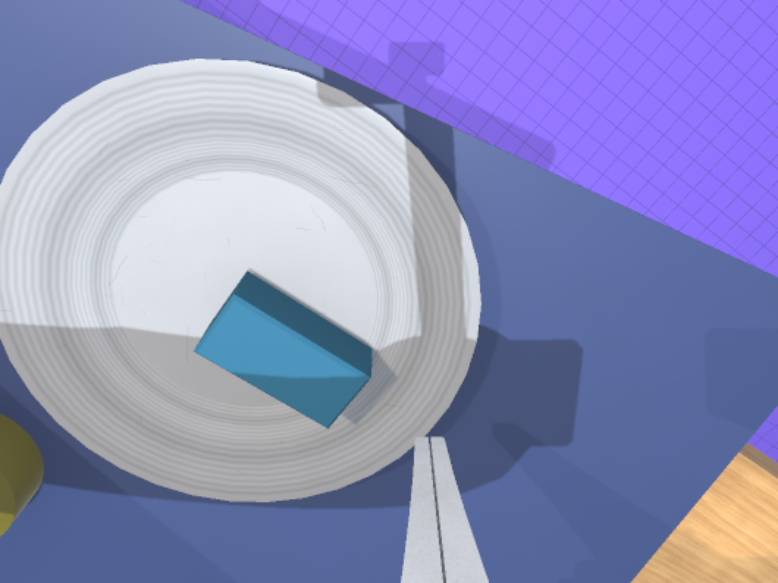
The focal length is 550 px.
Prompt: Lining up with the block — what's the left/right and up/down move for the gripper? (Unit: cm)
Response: Left: 4.6 cm and up: 1.9 cm.

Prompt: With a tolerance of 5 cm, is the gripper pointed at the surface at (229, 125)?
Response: No.

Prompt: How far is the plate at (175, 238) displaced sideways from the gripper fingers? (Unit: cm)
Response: Left: 8.7 cm.

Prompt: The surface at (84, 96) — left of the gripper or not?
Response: Yes.

